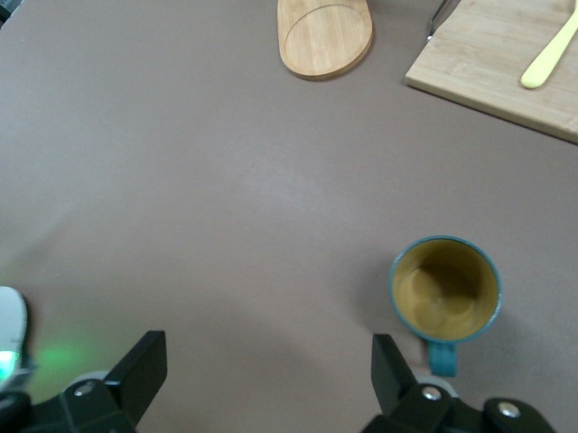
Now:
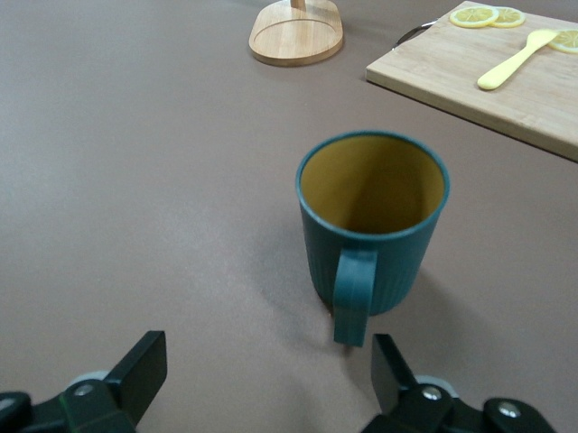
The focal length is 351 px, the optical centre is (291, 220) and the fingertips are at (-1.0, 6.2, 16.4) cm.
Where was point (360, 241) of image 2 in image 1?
[444, 343]
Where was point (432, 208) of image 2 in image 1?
[489, 292]
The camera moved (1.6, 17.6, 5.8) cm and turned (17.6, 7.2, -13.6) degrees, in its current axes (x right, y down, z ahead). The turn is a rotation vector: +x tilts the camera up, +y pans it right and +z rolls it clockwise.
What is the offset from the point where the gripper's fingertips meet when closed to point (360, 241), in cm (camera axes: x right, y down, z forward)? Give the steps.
Same point in image 1: (444, 343)
Lens distortion: small
With the camera's turn undone = (444, 343) rotated by (-17.6, -7.2, 13.6) degrees = (367, 508)
Shift in y = 508 − 241 = 267 px
Pixels from centre = 508 − 220 = 288 px
Depth = (focal length × move down − pixels from centre × move ahead) ÷ shift = (351 × 17.6 − 288 × 5.8) ÷ 267 = (6177.6 − 1670.4) ÷ 267 = 4507.2 ÷ 267 = 16.9 cm
Right of the camera = (x − centre x) × depth ÷ focal length = (360 − 291) × 16.9 ÷ 351 = 3.3 cm
Down from the camera = (y − centre y) × depth ÷ focal length = (241 − 220) × 16.9 ÷ 351 = 1.0 cm
From the fingertips = (right, down, depth) − fingertips = (3.3, 1.0, 16.9) − (-1.0, 6.2, 16.4) = (4.3, -5.2, 0.5) cm
Would the fingertips close on that exact spot? no
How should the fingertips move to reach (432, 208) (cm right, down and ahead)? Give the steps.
Same point in image 1: (489, 292)
Lens distortion: small
With the camera's turn undone = (489, 292) rotated by (-17.6, -7.2, 13.6) degrees = (420, 452)
Shift in y = 452 − 208 = 244 px
Pixels from centre = 452 − 220 = 232 px
Depth = (focal length × move down − pixels from centre × move ahead) ÷ shift = (351 × 17.6 − 232 × 5.8) ÷ 244 = (6177.6 − 1345.6) ÷ 244 = 4832 ÷ 244 = 19.8 cm
Right of the camera = (x − centre x) × depth ÷ focal length = (432 − 291) × 19.8 ÷ 351 = 8.0 cm
Down from the camera = (y − centre y) × depth ÷ focal length = (208 − 220) × 19.8 ÷ 351 = -0.7 cm
From the fingertips = (right, down, depth) − fingertips = (8.0, -0.7, 19.8) − (-1.0, 6.2, 16.4) = (9.0, -6.9, 3.4) cm
Would the fingertips close on that exact spot? no
